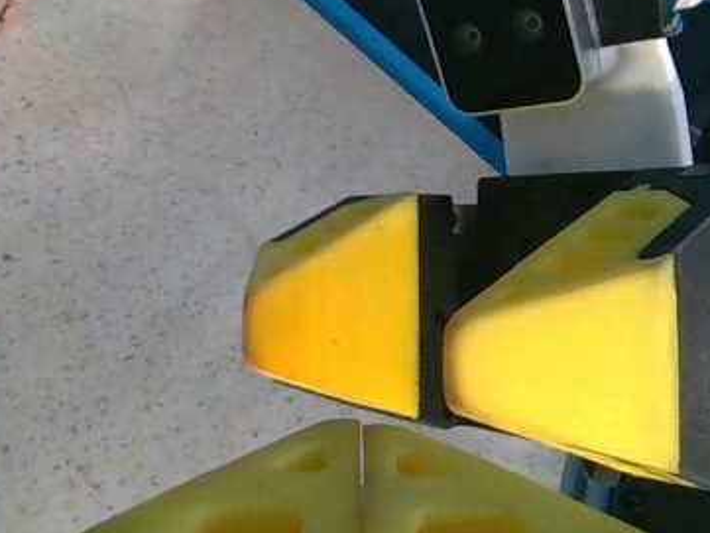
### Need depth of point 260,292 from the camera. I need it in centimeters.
16.2

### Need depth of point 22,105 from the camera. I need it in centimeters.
39.0

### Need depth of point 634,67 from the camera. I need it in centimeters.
18.1

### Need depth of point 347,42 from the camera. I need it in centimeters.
63.7

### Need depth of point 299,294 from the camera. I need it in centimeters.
16.8

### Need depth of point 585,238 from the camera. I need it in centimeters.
13.9

